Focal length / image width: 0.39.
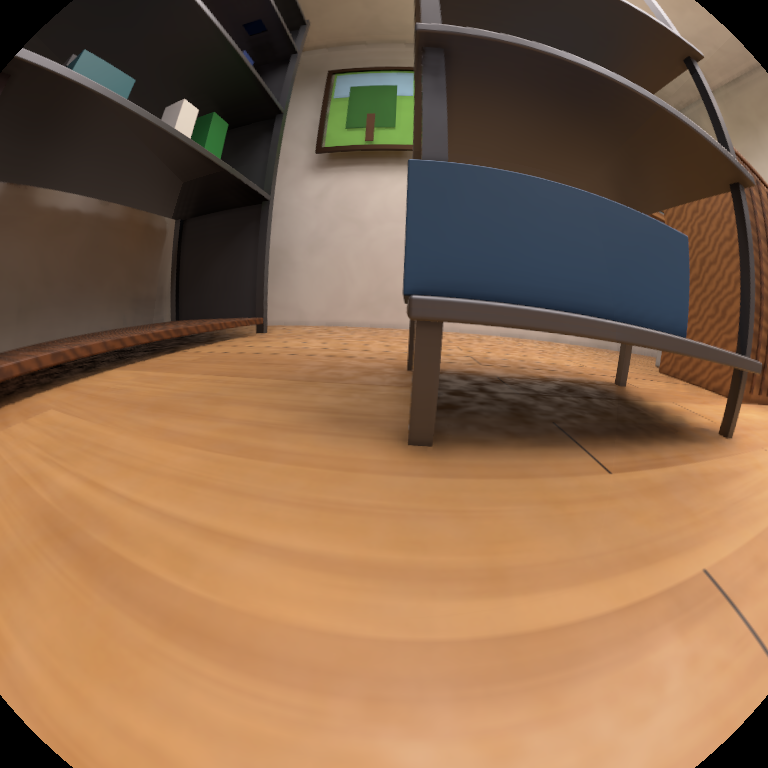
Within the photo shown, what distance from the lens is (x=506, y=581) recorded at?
12.2 centimetres

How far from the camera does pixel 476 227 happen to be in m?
0.224

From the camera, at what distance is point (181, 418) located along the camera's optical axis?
0.306m

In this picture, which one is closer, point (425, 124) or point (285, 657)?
point (285, 657)

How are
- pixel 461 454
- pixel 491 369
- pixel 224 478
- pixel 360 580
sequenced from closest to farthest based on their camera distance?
pixel 360 580, pixel 224 478, pixel 461 454, pixel 491 369

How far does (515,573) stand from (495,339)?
168.6 cm

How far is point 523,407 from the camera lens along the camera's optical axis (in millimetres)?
413

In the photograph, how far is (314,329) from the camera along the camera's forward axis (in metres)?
1.709

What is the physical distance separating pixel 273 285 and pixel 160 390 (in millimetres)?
1810

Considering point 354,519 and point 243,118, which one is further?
point 243,118

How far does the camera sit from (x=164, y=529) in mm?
135

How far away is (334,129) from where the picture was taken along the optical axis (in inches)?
62.29

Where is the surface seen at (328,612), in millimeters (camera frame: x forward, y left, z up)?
(105, 25, -103)

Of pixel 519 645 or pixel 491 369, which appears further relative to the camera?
pixel 491 369

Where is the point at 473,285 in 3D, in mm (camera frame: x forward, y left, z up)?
(237, -76, 84)

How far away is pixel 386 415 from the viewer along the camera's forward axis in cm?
36.4

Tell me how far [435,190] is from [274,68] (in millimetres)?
2118

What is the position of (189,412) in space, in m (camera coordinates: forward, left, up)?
(0.327, 0.251, -0.037)

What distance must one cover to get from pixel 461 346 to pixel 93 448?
1.160m

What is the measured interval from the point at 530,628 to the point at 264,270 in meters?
1.560

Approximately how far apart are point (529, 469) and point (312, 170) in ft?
7.705

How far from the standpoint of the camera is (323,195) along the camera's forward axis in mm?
1816

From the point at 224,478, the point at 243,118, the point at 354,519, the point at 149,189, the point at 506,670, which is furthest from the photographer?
the point at 243,118
